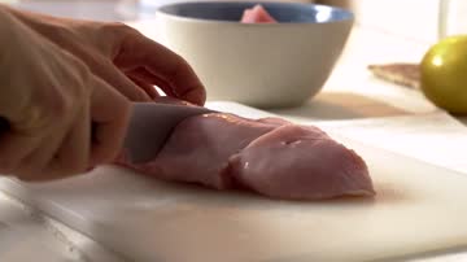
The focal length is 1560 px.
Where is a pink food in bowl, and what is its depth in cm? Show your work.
Pixel: (257, 16)
Endpoints: (243, 14), (276, 21)
Size in the image = √((276 − 243)² + (21 − 14)²) = 34 px
Real size ≈ 3.0 cm
Depth = focal length × real size ÷ size in the image = 1560 × 3.0 ÷ 34 = 137.6 cm
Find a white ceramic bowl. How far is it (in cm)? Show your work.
Pixel: (258, 48)
Endpoints: (165, 38), (336, 56)
Size in the image = √((336 − 165)² + (56 − 38)²) = 172 px
Real size ≈ 14.7 cm
Depth = focal length × real size ÷ size in the image = 1560 × 14.7 ÷ 172 = 133.3 cm
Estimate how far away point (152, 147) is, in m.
1.119
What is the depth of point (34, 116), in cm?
93.4
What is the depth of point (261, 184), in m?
1.074
